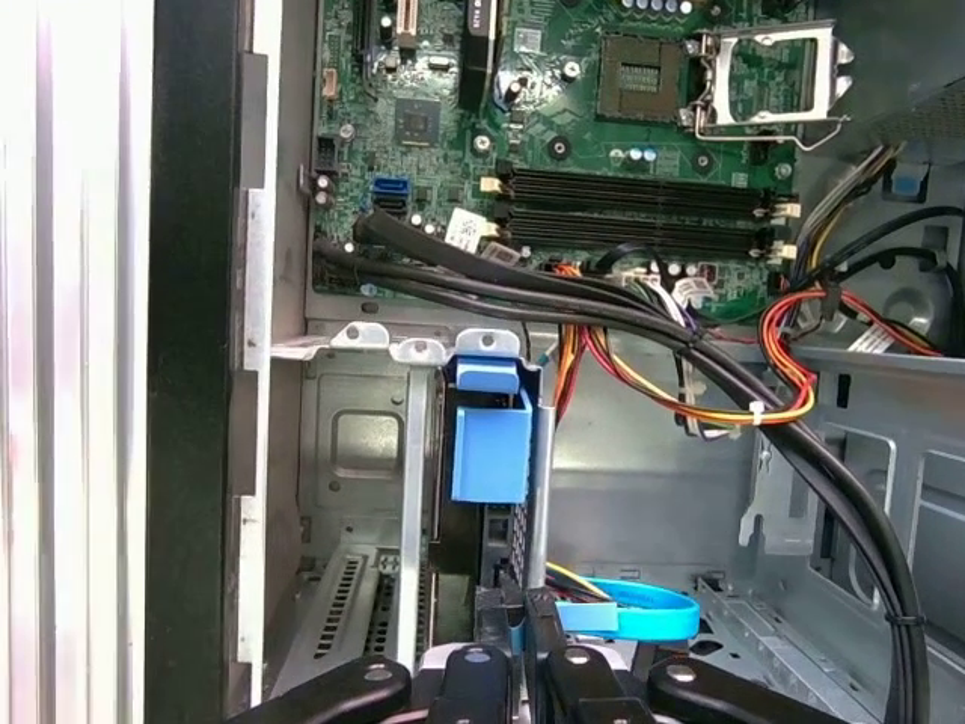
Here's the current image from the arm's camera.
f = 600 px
Q1. Any idea how wide the white label @ column 468, row 227 is?
A1. Around 1.4 cm.

Q2. In this picture, how far from the camera is the white label @ column 468, row 227?
A2. Around 22.9 cm.

